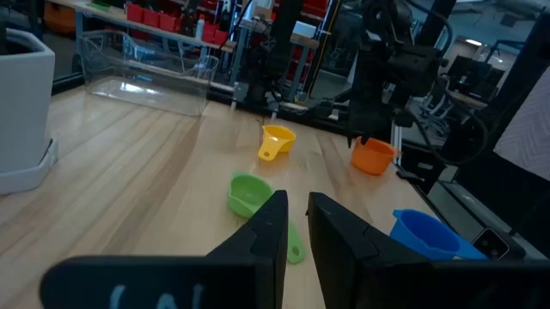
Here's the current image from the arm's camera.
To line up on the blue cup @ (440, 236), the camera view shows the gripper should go down.
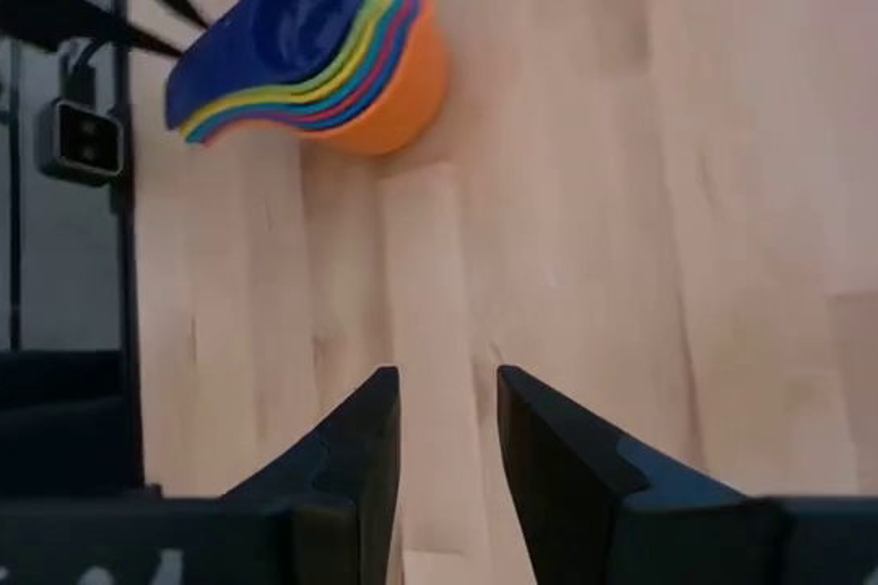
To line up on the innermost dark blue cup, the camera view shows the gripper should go up.
